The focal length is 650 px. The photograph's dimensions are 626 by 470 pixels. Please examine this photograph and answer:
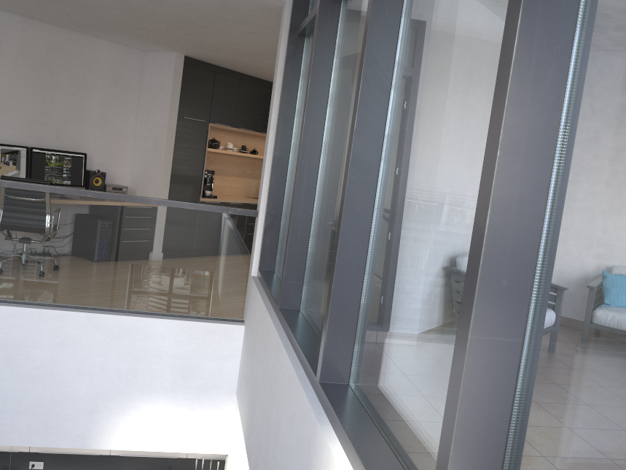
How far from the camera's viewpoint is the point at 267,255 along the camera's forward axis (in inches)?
196

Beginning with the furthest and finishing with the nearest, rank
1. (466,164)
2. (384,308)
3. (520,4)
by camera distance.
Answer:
(384,308), (466,164), (520,4)

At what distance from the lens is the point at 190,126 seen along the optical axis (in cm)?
867

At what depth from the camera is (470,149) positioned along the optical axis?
5.61 ft

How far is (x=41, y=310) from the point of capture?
15.7 feet

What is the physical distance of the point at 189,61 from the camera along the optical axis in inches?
335

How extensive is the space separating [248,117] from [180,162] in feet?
4.86

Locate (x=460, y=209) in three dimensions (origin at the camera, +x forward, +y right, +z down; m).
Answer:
(1.73, 0.40, -0.07)

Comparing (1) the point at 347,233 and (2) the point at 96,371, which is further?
(2) the point at 96,371

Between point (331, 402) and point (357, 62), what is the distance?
1612 mm

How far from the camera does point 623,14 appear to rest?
1131 millimetres

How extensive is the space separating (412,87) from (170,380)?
3548 millimetres

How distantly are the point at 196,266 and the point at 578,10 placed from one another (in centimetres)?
411

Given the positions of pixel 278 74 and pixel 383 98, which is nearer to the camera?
pixel 383 98

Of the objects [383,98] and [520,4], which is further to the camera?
[383,98]

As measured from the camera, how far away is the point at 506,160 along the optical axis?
1283mm

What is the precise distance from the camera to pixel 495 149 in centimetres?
129

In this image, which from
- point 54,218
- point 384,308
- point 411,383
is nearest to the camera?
point 411,383

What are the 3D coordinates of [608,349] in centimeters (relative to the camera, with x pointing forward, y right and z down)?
(108, 50, 19)

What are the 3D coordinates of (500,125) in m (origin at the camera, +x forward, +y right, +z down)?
(1.28, 0.37, -0.22)

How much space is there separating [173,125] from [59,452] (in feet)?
13.4

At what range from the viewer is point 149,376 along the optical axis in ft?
16.4

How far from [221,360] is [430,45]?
3.56m
